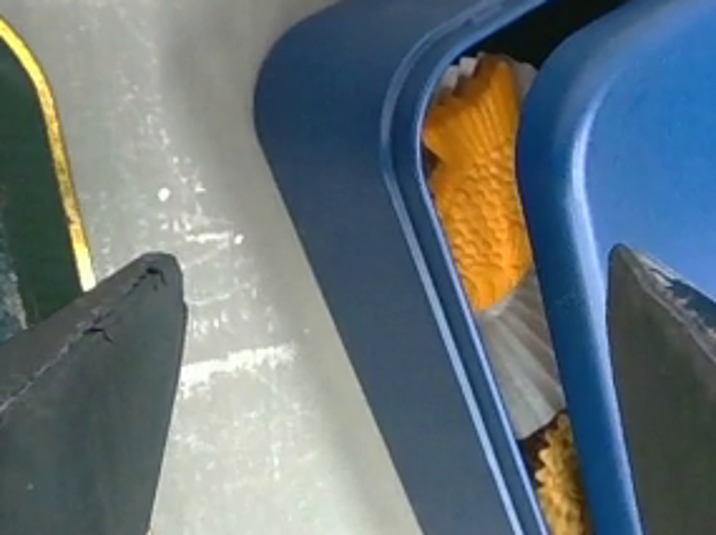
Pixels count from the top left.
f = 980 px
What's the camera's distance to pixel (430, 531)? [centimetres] 26.3 cm
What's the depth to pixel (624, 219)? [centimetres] 17.8 cm
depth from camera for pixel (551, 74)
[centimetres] 17.0 cm
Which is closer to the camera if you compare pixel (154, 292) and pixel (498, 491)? pixel (154, 292)
